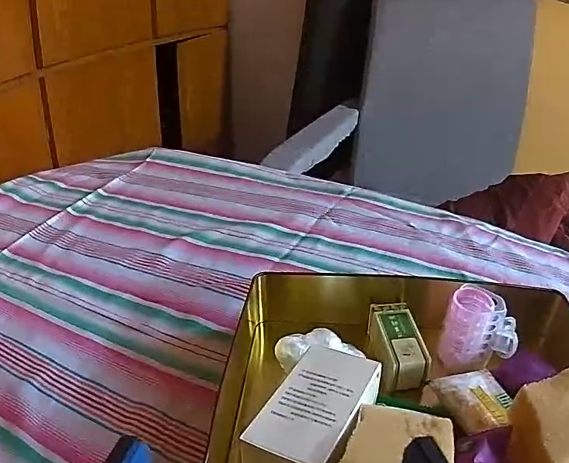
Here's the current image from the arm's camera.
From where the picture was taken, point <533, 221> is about 63.5 centimetres away.
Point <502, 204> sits 67.0 centimetres from the camera.
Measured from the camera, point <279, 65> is 145.2 centimetres away.
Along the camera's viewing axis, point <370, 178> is 115.4 centimetres out.
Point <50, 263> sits 50.4 centimetres from the camera.
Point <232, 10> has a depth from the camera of 142.4 centimetres.
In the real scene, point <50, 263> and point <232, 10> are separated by 119.5 centimetres, point to point.
